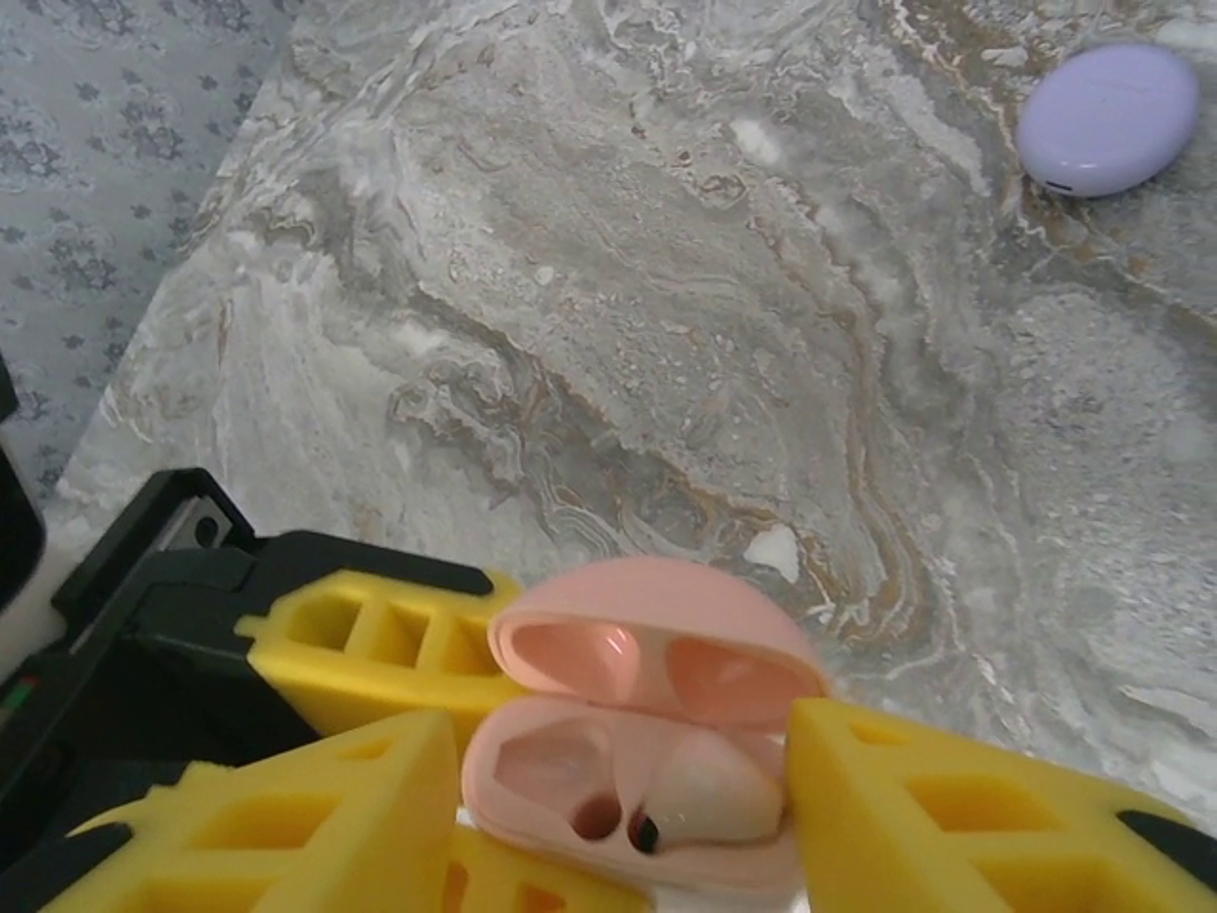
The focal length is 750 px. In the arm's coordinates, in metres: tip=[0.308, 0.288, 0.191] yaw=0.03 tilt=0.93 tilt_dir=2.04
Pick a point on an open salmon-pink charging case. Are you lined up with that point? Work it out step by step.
Open salmon-pink charging case: pixel (637, 733)
Where the gripper would land if lowered straight down: (647, 738)
Error right in the picture ≈ -0.002 m
Error up in the picture ≈ 0.000 m
Picture right, in the arm's axes = (cos(yaw), sin(yaw)) = (cos(0.03), sin(0.03)) = (1.000, 0.030)
Picture up, in the arm's axes = (-sin(yaw), cos(yaw)) = (-0.030, 1.000)
Move = error right * picture right + error up * picture up = -0.002 * (1.000, 0.030) + 0.000 * (-0.030, 1.000) = (-0.002, 0.000) m
Target = tip + move = (0.308, 0.288) + (-0.002, 0.000) = (0.306, 0.288) m
Distance to move = sqrt((-0.002)^2 + 0.000^2) = 0.002 m
Lined up (within 0.02 m)? 0.002 < 0.02, so yes
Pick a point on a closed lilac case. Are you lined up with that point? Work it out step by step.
Closed lilac case: pixel (1109, 118)
Where the gripper would land if lowered straight down: (647, 738)
Error right in the picture ≈ 0.098 m
Error up in the picture ≈ 0.181 m
Picture right, in the arm's axes = (cos(yaw), sin(yaw)) = (cos(0.03), sin(0.03)) = (1.000, 0.030)
Picture up, in the arm's axes = (-sin(yaw), cos(yaw)) = (-0.030, 1.000)
Move = error right * picture right + error up * picture up = 0.098 * (1.000, 0.030) + 0.181 * (-0.030, 1.000) = (0.093, 0.184) m
Target = tip + move = (0.308, 0.288) + (0.093, 0.184) = (0.401, 0.472) m
Distance to move = sqrt(0.093^2 + 0.184^2) = 0.206 m
Lined up (within 0.02 m)? 0.206 >= 0.02, so no
